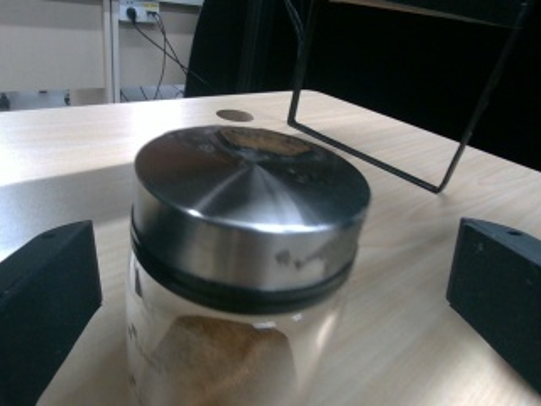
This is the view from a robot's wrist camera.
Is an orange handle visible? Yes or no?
no

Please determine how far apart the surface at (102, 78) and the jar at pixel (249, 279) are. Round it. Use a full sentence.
From the surface at (102, 78) to the jar at pixel (249, 279) it is 69 inches.

